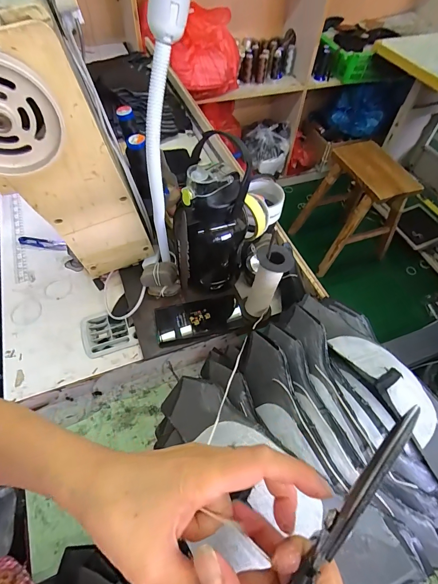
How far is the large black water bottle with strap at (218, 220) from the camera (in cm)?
52.7
